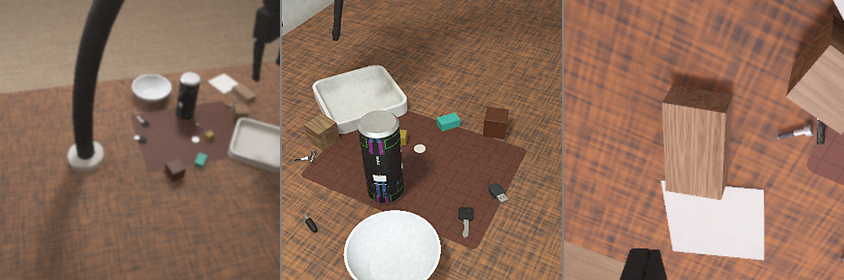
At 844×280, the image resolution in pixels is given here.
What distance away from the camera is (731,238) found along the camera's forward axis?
383mm

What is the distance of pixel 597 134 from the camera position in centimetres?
35.6

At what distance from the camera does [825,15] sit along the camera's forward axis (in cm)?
26.9

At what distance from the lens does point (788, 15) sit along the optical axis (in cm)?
27.5

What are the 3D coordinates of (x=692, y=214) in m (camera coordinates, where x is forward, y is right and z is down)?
(0.377, -0.009, 0.054)

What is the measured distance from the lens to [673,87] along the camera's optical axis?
316 millimetres

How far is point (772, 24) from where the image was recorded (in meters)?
0.280

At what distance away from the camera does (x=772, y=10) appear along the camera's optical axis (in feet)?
0.904

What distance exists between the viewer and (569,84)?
1.105 feet

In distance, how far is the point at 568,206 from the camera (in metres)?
0.405

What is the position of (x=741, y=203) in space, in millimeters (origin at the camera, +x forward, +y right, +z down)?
(360, 27, 45)
